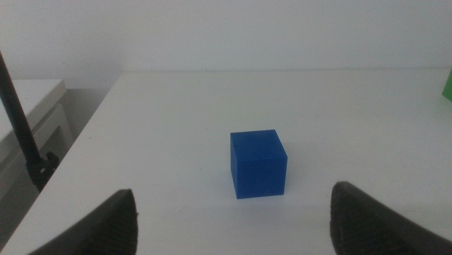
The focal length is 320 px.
side-to-side offset of the black stand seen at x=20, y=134 from fingertips
(A) right: 0.288 m
(B) left: 0.288 m
B
In the left-right direction, how far is the blue cube from the fingers?
(A) right: 0.028 m
(B) left: 0.028 m
A
how far ahead of the gripper tips is the black stand along its axis
(A) 0.180 m
(B) 0.313 m
(C) 0.543 m
B
